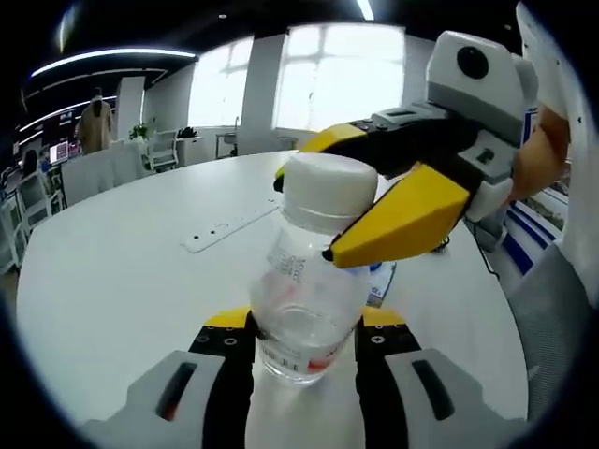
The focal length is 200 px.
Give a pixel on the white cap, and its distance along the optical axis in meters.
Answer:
(328, 189), 0.058 meters

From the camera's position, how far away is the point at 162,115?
3.728m

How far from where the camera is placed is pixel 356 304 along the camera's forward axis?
0.080 meters

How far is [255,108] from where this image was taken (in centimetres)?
264.1

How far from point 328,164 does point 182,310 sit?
22.2 centimetres

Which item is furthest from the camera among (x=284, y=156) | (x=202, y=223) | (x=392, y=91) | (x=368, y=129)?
(x=392, y=91)

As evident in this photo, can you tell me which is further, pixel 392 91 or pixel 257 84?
pixel 257 84

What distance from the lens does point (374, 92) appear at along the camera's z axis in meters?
1.950

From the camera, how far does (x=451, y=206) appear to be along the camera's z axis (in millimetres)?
48

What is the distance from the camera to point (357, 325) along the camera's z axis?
9.0cm

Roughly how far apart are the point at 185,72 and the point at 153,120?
179.1 cm

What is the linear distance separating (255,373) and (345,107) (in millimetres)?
2683

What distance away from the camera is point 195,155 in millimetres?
2774

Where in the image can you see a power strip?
[220, 232]

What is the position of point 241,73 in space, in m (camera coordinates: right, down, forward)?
(-1.100, -2.600, 2.582)

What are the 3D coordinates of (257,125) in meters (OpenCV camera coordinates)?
(-0.732, -1.501, 2.742)

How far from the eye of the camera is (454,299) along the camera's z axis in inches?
9.13

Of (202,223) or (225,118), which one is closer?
(202,223)

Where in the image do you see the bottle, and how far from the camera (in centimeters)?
[304,300], 7.3 centimeters

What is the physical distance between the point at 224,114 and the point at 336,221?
388.7 cm

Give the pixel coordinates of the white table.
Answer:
[113, 281]
